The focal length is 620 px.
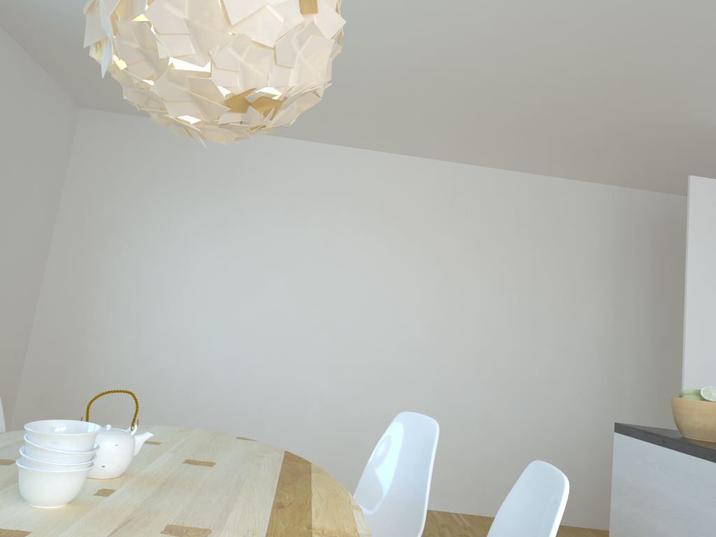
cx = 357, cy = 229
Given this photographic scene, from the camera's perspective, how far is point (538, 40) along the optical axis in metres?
3.05

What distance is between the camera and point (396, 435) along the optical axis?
246 centimetres

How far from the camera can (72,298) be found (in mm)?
4689

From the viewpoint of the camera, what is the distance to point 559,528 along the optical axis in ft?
14.9

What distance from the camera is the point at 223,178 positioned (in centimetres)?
494

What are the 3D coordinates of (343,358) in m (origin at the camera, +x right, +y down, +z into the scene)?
(-0.11, 0.99, 4.76)

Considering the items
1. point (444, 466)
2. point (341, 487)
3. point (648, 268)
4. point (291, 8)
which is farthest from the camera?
point (648, 268)

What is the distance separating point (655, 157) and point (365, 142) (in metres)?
2.13

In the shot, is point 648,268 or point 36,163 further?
point 648,268

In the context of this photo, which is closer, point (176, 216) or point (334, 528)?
point (334, 528)

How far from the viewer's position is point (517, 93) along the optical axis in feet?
12.0

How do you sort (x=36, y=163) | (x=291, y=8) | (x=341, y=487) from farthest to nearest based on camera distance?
(x=36, y=163) > (x=341, y=487) > (x=291, y=8)

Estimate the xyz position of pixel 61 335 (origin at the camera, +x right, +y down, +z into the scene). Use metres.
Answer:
(-2.22, 0.80, 4.63)

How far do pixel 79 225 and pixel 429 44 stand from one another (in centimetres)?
312

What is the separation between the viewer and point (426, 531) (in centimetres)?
406

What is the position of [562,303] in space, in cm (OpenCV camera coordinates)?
(164, 60, 497)

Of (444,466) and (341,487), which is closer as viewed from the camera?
(341,487)

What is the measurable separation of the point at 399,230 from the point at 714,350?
2322mm

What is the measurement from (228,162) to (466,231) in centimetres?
200

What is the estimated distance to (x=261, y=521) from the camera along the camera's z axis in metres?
1.35

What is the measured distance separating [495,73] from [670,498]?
2239 mm

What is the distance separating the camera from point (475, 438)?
4.73m

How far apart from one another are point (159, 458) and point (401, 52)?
2371mm
